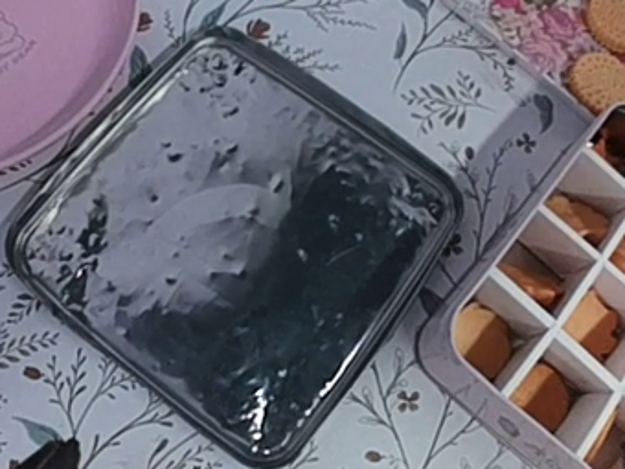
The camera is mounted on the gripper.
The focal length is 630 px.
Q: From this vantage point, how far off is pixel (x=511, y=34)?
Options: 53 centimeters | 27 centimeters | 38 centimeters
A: 38 centimeters
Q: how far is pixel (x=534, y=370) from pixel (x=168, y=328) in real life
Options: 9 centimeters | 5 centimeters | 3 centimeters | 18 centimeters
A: 18 centimeters
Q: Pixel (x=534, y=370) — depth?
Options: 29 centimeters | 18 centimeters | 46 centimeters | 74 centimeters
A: 29 centimeters
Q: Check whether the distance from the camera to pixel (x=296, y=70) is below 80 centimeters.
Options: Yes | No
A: Yes
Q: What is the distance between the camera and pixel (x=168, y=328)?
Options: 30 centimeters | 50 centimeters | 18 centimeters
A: 30 centimeters
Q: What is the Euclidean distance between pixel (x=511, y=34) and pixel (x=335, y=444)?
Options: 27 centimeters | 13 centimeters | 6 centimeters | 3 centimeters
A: 27 centimeters
